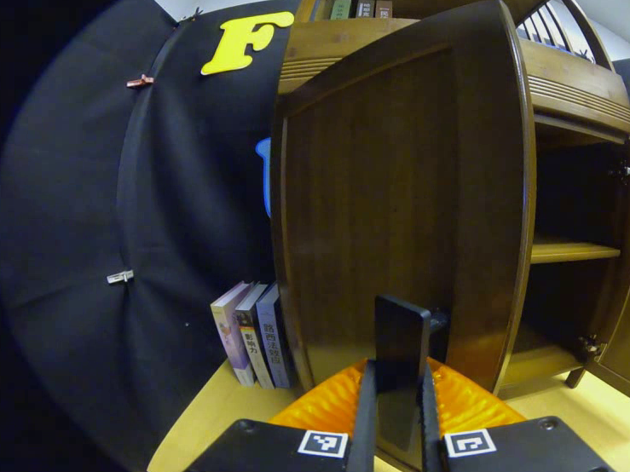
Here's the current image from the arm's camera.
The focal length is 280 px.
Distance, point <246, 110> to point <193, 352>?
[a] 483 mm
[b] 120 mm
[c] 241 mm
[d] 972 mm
d
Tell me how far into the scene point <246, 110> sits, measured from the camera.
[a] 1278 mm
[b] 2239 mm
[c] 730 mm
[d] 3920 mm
c
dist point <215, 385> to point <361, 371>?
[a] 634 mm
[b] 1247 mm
a
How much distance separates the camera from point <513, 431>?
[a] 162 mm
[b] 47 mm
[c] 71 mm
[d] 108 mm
b
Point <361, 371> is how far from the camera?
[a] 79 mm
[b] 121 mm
b
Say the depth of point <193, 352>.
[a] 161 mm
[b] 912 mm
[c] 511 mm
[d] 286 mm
b
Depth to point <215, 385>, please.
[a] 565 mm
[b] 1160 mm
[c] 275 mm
a
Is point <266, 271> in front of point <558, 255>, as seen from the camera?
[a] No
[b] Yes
a
